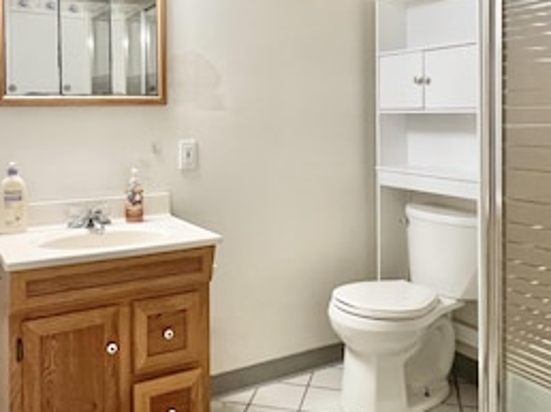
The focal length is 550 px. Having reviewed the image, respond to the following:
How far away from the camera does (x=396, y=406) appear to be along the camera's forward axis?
7.72ft

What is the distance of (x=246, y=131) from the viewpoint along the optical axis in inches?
96.9

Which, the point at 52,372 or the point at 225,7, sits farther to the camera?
the point at 225,7

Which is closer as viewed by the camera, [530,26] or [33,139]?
[530,26]

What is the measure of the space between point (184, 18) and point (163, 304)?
1.17 meters

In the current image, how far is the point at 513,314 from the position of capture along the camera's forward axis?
1473 mm

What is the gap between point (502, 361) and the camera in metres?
1.54

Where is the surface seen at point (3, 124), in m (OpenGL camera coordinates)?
(-1.00, 0.31, -1.95)

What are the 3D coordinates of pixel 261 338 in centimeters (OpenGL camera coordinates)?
(-7, -58, -263)

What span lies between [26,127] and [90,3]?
0.53 metres

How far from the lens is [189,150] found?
7.61ft

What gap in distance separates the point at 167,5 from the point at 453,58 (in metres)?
1.21

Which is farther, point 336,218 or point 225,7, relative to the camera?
point 336,218

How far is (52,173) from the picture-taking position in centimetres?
207

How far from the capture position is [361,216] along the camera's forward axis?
2.84 metres

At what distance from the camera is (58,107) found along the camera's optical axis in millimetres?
2041

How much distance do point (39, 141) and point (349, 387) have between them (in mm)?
1579

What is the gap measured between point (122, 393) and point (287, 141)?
127 cm

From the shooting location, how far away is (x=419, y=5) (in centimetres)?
265

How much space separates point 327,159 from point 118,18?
119cm

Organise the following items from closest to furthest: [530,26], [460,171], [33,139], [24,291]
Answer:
[530,26] < [24,291] < [33,139] < [460,171]

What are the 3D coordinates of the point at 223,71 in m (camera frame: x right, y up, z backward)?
(-0.24, 0.61, -2.36)

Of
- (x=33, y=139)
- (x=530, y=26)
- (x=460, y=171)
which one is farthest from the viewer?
(x=460, y=171)
